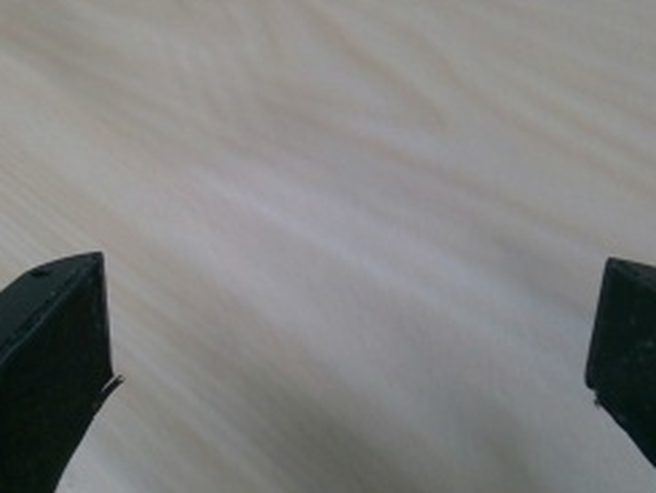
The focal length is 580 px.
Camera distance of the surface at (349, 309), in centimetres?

Around 14.4 cm.

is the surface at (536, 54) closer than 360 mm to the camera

Yep.

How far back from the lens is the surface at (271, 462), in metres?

Around 0.129 m.

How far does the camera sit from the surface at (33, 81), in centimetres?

Around 18.7 cm.

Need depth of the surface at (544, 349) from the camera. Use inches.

Around 5.4 in.

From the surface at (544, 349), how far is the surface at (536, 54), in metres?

Around 0.091 m.

